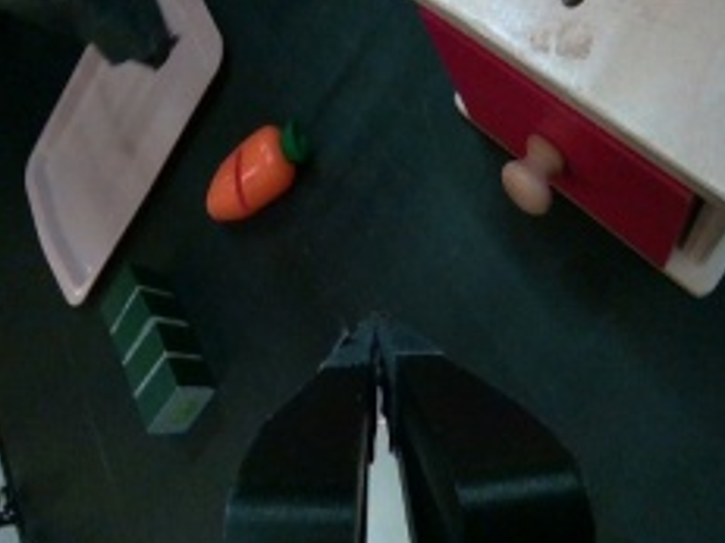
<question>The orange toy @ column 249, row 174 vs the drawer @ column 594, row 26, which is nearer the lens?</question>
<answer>That would be the drawer.</answer>
